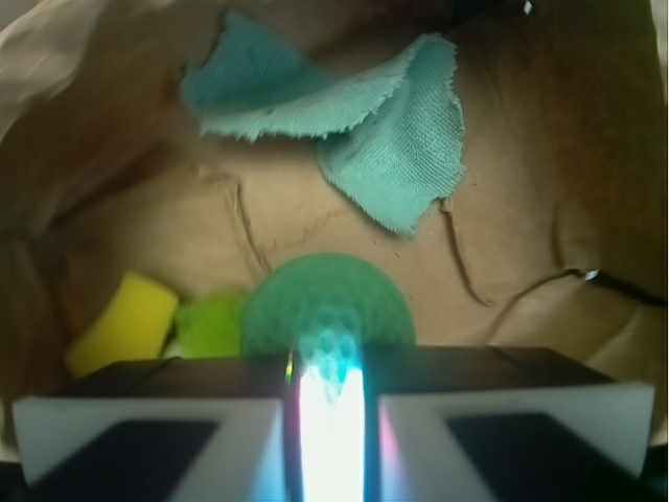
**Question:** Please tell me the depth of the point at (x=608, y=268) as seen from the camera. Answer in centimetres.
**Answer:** 16.8

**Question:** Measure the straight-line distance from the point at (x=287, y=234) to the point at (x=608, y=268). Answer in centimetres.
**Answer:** 16.7

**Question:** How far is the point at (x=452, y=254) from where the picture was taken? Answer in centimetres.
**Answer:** 18.6

